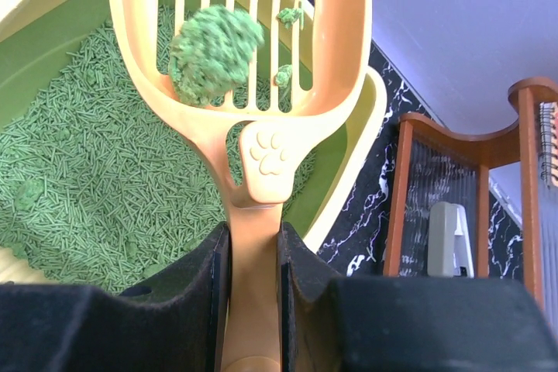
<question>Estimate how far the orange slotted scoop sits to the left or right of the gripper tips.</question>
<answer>right 11 mm</answer>
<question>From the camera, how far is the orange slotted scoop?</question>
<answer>117 mm</answer>
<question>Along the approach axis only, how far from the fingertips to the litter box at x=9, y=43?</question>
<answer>151 mm</answer>
